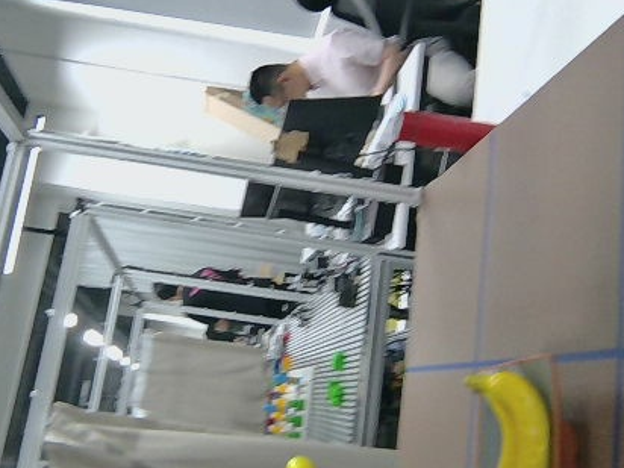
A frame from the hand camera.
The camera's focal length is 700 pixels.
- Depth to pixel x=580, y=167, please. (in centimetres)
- Looks like 80.7 cm.
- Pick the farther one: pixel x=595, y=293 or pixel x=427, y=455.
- I think pixel x=427, y=455.
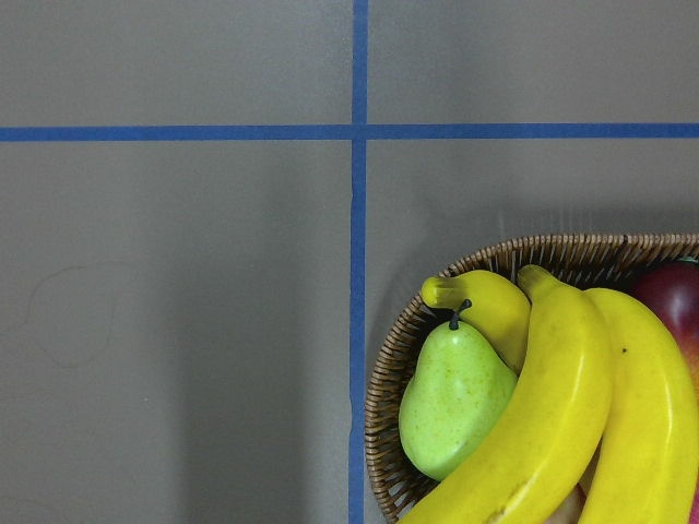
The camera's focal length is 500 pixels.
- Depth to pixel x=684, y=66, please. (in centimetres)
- Looks like 33.6 cm.
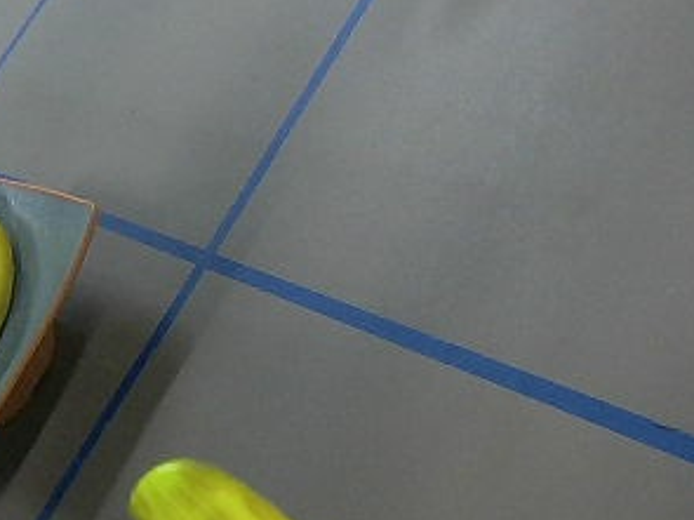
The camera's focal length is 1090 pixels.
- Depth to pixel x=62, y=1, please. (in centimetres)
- Looks like 93.9 cm.
